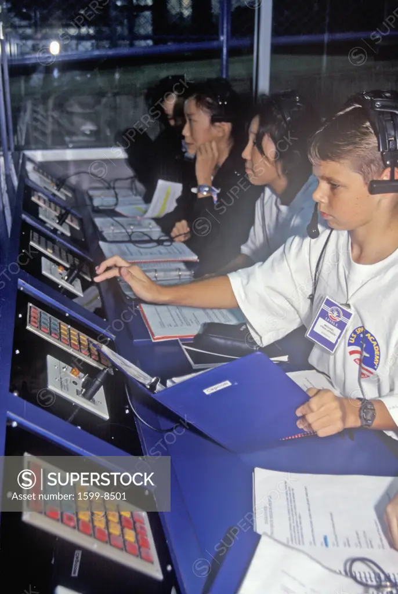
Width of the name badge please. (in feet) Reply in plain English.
About 0.2 feet.
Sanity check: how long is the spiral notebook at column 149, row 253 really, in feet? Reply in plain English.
That's around 0.9 feet.
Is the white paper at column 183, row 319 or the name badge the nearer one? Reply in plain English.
The name badge.
